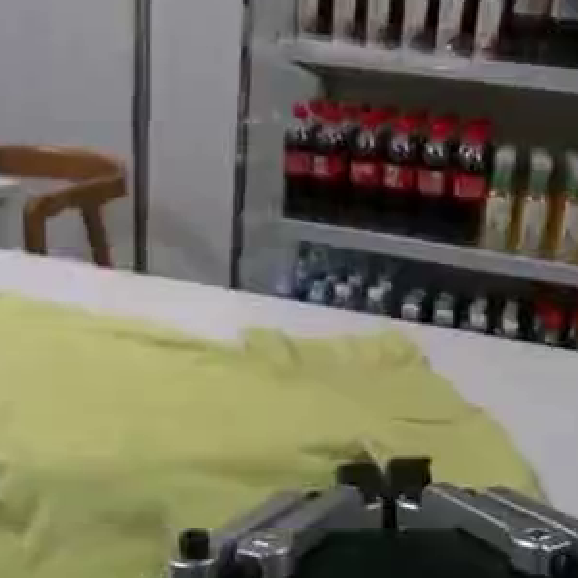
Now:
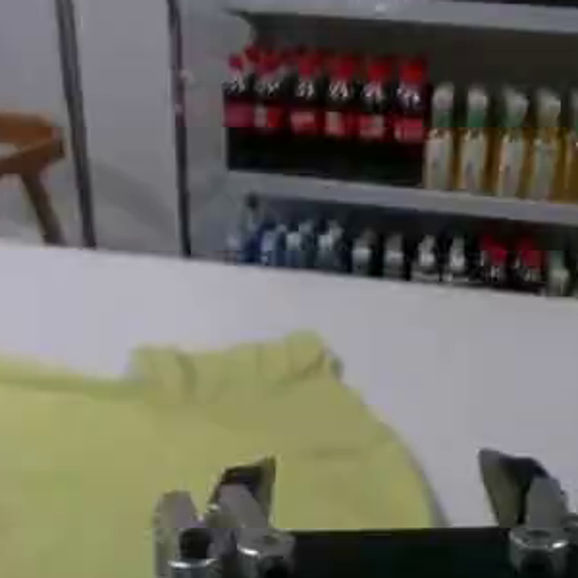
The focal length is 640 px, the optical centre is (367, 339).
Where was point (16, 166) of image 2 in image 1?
[78, 199]
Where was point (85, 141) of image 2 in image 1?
[147, 180]
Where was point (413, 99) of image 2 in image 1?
[474, 158]
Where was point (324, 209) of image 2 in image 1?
[376, 262]
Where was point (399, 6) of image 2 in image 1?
[466, 66]
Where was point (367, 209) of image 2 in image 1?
[420, 264]
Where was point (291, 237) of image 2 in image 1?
[340, 288]
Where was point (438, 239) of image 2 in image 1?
[490, 301]
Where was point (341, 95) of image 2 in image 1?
[402, 149]
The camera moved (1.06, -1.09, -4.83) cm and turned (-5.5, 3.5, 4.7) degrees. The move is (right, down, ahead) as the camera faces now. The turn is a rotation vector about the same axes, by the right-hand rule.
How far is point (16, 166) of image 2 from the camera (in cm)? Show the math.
Match in image 1: (78, 199)
Lens distortion: small
Corrected for the turn = (78, 199) rotated by (5.5, -3.5, -4.7) degrees = (8, 155)
Disparity in y = 155 - 166 = -11 px
Pixels from centre = 155 - 339 = -184 px
Depth = (focal length * move down - pixels from centre * move ahead) / disparity = (640 * (-1.09) - (-184) * (-4.83)) / (-11) = (-697.6 - 888.72) / (-11) = -1586.32 / (-11) = 144.2 cm
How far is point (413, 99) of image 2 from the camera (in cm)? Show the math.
Match in image 1: (474, 158)
Lens distortion: small
Corrected for the turn = (474, 158) rotated by (5.5, -3.5, -4.7) degrees = (419, 84)
Disparity in y = 84 - 99 = -15 px
Pixels from centre = 84 - 339 = -255 px
Depth = (focal length * move down - pixels from centre * move ahead) / disparity = (640 * (-1.09) - (-255) * (-4.83)) / (-15) = (-697.6 - 1231.65) / (-15) = -1929.25 / (-15) = 128.6 cm
